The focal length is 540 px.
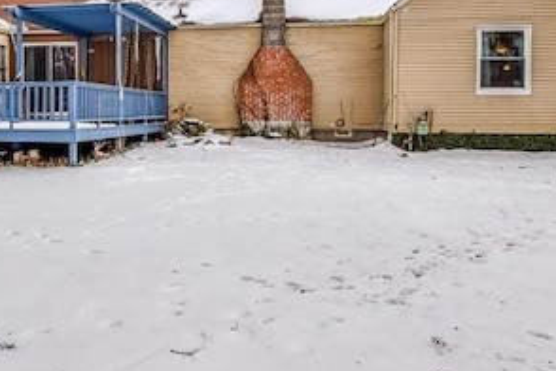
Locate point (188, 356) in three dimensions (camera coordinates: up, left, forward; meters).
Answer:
(-0.79, 0.44, 2.67)

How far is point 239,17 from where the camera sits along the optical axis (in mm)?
14079

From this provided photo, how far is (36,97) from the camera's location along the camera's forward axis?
30.4ft

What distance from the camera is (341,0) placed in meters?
14.8

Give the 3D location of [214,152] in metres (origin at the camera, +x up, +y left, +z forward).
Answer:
(0.73, 1.36, 11.12)

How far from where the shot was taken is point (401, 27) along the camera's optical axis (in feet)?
40.6

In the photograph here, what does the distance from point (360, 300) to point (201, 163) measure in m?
6.32

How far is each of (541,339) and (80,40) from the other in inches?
508

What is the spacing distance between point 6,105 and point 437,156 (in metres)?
8.61

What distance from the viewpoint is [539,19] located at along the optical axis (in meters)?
12.2

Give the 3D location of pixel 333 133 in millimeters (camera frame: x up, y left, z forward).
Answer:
(1417, -1378, 14118)

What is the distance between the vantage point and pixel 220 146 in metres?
11.9

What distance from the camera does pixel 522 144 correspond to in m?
12.6

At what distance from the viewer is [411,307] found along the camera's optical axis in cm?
341

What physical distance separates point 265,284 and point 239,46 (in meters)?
11.2

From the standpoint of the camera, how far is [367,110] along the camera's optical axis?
45.9ft
